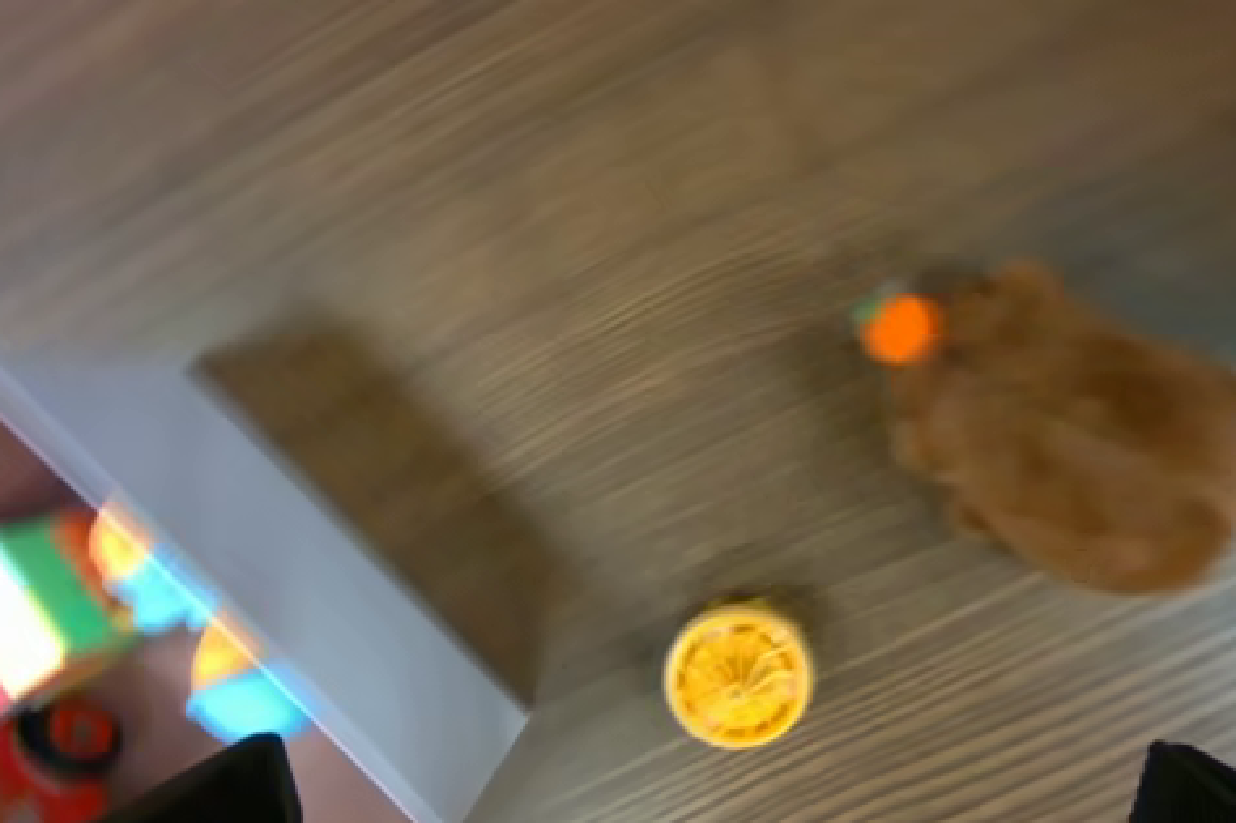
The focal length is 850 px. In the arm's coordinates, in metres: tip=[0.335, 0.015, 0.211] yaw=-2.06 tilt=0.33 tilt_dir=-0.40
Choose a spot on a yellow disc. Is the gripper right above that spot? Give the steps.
Yellow disc: at (738, 664)
Spot straight below the gripper: (740, 501)
Gap right in the picture ≈ 0.000 m
Gap up in the picture ≈ -0.055 m
Picture right, in the arm's axes = (cos(yaw), sin(yaw)) = (cos(-2.06), sin(-2.06)) = (-0.470, -0.883)
Picture up, in the arm's axes = (-sin(yaw), cos(yaw)) = (0.883, -0.470)
Move = gap right * picture right + gap up * picture up = 0.000 * (-0.470, -0.883) + (-0.055) * (0.883, -0.470) = (-0.049, 0.026) m
Target = tip + move = (0.335, 0.015) + (-0.049, 0.026) = (0.286, 0.041) m
Length of the move = sqrt((-0.049)^2 + 0.026^2) = 0.055 m
Lined up (within 0.02 m)? 0.055 >= 0.02, so no
